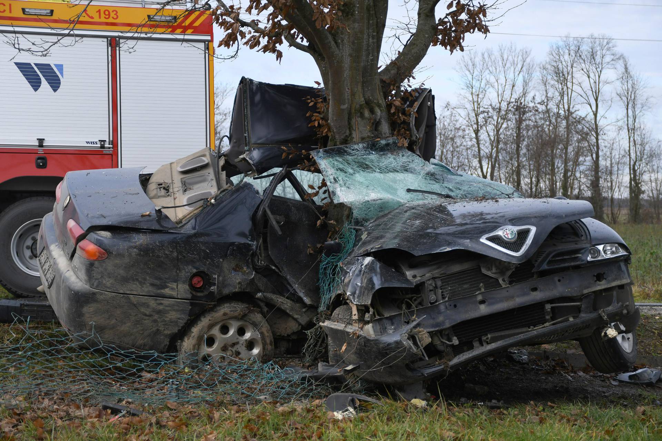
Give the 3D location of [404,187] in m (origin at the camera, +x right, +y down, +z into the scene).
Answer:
(0.60, -0.27, 4.74)

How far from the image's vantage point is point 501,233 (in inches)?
141

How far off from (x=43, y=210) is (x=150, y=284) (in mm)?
2826

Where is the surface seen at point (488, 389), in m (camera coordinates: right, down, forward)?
(1.18, 1.28, 4.39)

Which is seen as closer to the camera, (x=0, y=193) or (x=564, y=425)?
(x=564, y=425)

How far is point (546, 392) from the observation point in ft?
14.5

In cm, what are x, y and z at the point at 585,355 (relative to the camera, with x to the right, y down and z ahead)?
(195, 103, 445)

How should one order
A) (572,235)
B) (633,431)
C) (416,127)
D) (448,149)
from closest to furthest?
(633,431)
(572,235)
(416,127)
(448,149)

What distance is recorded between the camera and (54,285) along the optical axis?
4426 millimetres

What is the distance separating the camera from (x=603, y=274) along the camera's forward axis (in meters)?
3.83

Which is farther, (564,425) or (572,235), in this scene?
(572,235)

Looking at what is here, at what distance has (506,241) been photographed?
11.7 feet

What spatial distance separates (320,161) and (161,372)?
2080 mm

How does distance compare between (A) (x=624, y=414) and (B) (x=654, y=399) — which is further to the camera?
(B) (x=654, y=399)

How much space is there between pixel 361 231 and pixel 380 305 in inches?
30.3

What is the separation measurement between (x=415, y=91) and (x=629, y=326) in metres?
3.44

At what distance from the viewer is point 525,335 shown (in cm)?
361

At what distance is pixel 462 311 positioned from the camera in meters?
3.58

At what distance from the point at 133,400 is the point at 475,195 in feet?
9.80

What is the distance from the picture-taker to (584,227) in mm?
3980

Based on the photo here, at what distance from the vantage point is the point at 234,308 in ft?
14.5

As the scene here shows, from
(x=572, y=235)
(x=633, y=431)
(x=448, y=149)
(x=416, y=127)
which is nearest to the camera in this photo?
(x=633, y=431)

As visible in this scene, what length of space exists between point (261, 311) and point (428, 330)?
5.06 ft
